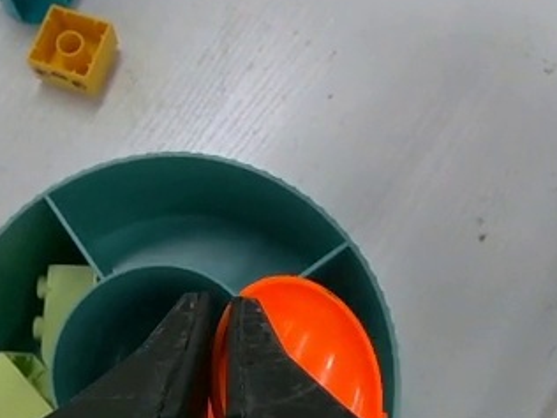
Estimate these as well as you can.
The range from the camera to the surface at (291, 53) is 35.3 centimetres.
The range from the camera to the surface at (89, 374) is 21.6 centimetres.
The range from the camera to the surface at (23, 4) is 33.5 centimetres.
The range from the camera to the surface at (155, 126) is 33.9 centimetres.
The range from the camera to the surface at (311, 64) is 35.2 centimetres.
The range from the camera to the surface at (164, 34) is 35.2 centimetres.
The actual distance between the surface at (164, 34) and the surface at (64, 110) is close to 6.4 centimetres.
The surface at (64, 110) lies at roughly 33.8 centimetres from the camera.
